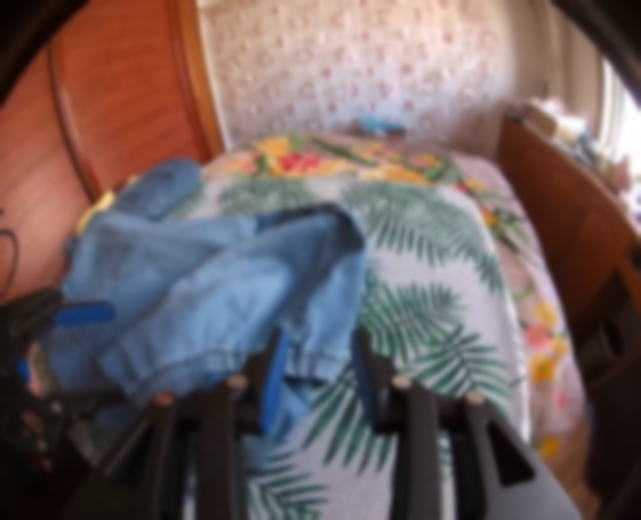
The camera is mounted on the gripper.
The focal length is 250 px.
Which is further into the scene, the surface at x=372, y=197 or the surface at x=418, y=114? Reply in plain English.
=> That's the surface at x=418, y=114.
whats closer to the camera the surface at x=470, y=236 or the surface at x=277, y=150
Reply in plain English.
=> The surface at x=470, y=236 is the nearer one.
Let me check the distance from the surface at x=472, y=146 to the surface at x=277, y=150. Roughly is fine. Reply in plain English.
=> Around 148 cm, point to point.
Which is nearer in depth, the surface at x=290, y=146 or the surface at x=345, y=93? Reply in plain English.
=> The surface at x=290, y=146 is closer.
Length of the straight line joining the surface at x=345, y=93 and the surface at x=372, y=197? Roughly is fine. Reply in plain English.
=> I'd say 174 cm.
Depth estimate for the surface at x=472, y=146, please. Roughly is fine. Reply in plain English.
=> It's about 149 cm away.
